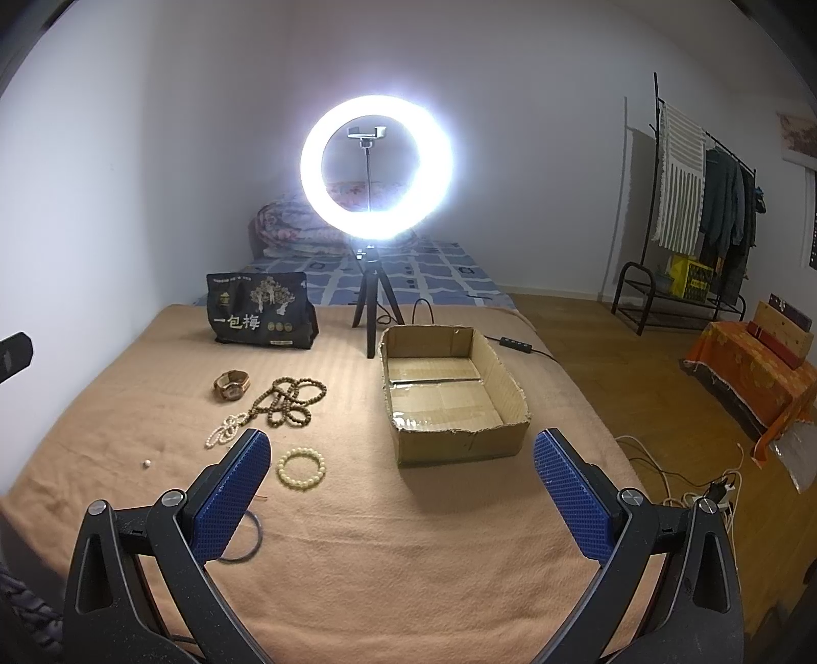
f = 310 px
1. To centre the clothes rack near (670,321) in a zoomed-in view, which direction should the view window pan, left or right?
right
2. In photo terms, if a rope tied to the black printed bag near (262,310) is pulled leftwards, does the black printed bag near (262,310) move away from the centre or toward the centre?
away from the centre
